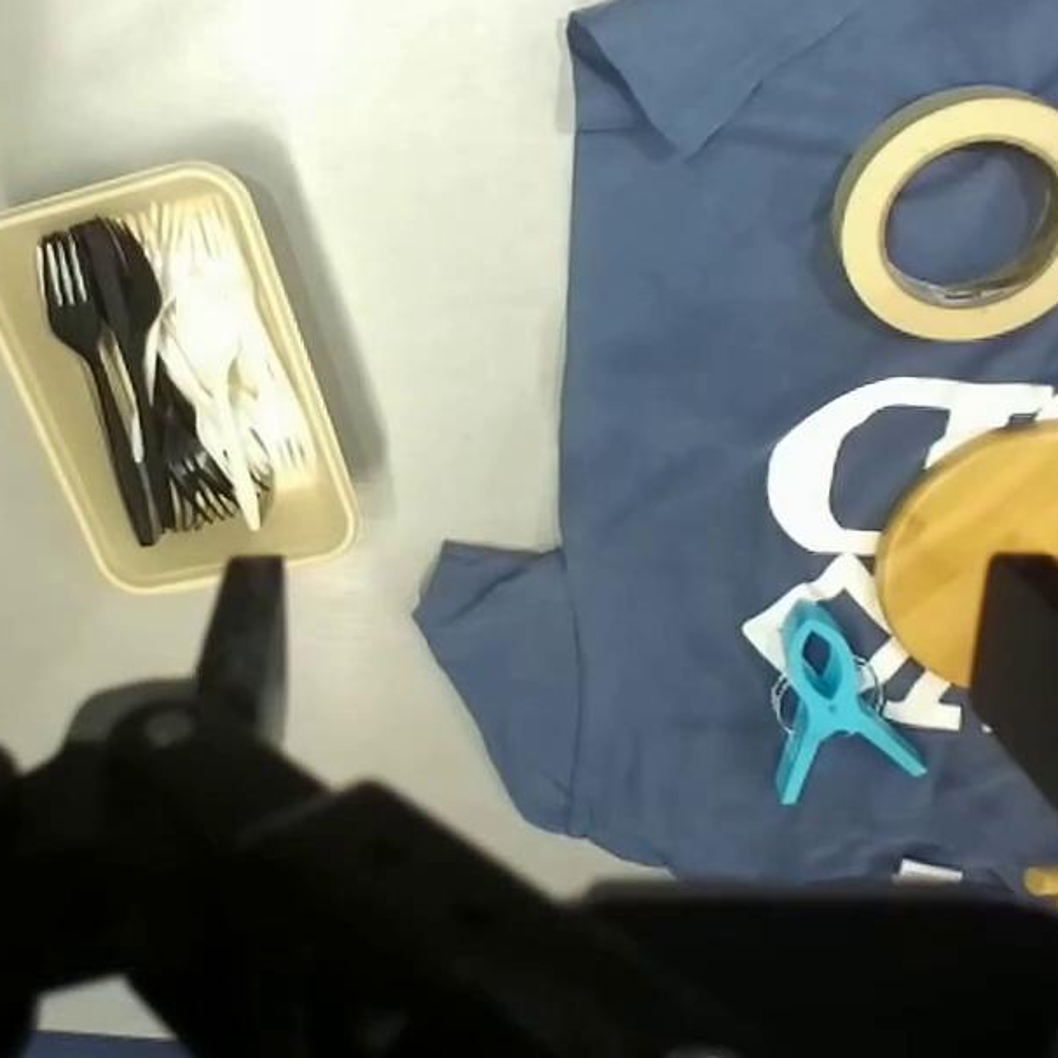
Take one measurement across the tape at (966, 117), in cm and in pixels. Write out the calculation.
True size ≈ 11.8 cm
Opposite edges: (973, 88), (973, 339)
Apparent size = 339 − 88 = 251 px
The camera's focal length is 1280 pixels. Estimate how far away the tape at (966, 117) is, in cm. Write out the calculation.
Distance = focal length × true size ÷ apparent size = 1280 × 11.8 ÷ 251 = 60.2 cm
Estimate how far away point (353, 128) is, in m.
0.628
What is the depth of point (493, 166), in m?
0.625
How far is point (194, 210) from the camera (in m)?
0.642
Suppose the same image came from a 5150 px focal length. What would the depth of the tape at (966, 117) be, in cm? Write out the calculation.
Distance = focal length × true size ÷ apparent size = 5150 × 11.8 ÷ 251 = 242.1 cm
